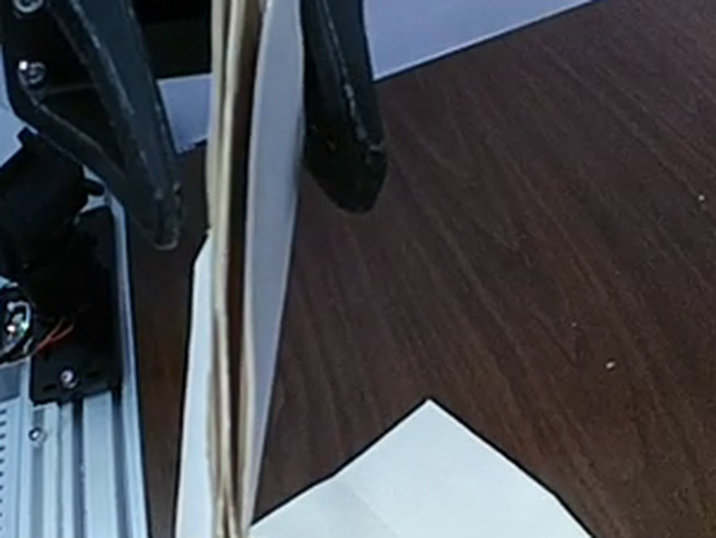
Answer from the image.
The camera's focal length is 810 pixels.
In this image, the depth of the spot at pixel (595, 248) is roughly 53 cm.
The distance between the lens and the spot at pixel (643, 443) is 43 cm.
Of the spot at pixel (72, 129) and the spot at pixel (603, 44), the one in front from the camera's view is the spot at pixel (72, 129).
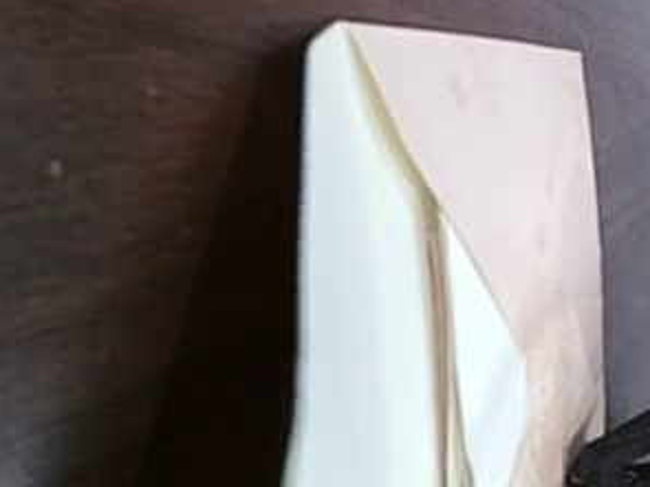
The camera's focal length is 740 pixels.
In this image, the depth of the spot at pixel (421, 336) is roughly 13 cm.
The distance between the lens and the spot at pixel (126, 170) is 9 cm.
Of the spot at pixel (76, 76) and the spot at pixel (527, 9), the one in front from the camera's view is the spot at pixel (76, 76).
